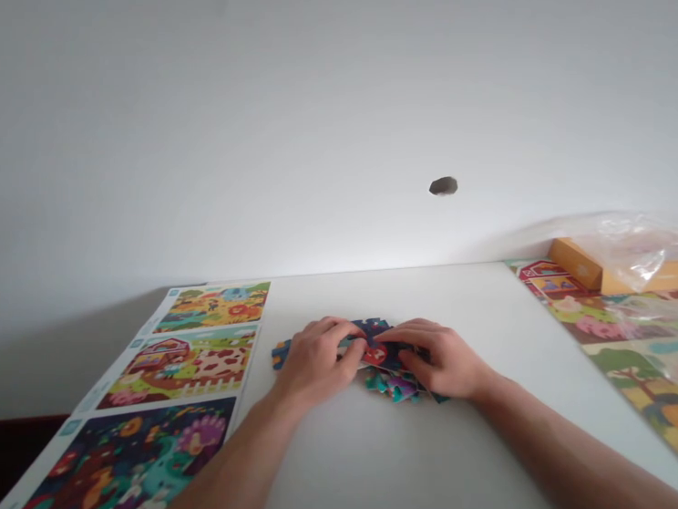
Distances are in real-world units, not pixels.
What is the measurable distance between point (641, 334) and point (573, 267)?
156 millimetres

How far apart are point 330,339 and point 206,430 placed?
0.169m

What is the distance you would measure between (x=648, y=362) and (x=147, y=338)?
2.177 feet

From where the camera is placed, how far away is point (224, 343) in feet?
1.447

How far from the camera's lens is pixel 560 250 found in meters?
0.466

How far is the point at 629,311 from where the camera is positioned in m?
0.355

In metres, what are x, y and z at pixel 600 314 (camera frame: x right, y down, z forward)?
(0.386, 0.118, 0.376)

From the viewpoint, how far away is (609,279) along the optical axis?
1.235 feet

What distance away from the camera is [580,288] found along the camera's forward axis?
423 millimetres

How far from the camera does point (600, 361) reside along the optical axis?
0.320 metres

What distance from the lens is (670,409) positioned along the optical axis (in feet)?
0.866

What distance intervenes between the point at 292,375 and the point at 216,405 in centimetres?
11.3

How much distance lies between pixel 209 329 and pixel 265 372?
0.137 metres

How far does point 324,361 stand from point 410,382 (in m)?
0.104

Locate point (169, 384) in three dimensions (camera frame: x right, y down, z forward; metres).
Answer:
(-0.196, 0.202, 0.395)

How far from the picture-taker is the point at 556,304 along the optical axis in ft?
1.331

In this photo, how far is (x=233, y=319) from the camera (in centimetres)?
48.0

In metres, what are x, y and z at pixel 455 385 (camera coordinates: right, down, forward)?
(0.118, 0.170, 0.285)
